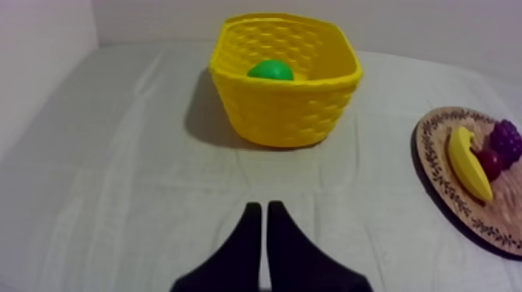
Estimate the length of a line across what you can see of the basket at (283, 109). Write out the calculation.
Real span ≈ 17.1 cm
Edge pixels: (212, 74), (356, 86)
Apparent span = √((356 - 212)² + (86 - 74)²) = 144 px
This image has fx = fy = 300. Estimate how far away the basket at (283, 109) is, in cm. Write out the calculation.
Depth = focal length × real span / apparent span = 300 × 17.1 / 144 = 35.6 cm
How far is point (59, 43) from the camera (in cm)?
49.7
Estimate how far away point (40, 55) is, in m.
0.445
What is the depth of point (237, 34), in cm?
47.6
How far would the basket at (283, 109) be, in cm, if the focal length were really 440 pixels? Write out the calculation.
Depth = focal length × real span / apparent span = 440 × 17.1 / 144 = 52.3 cm
